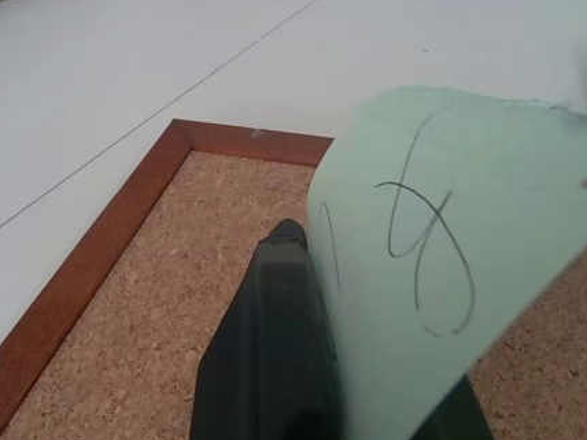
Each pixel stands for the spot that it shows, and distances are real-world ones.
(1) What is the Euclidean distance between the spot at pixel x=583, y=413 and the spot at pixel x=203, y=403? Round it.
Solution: 5 inches
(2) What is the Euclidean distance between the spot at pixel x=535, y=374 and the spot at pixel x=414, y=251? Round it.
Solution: 4 inches
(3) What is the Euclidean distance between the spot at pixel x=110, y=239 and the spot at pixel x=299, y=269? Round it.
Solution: 6 inches
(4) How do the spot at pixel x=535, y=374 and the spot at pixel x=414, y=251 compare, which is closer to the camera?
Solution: The spot at pixel x=414, y=251
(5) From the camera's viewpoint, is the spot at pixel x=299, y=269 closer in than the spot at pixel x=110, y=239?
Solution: Yes
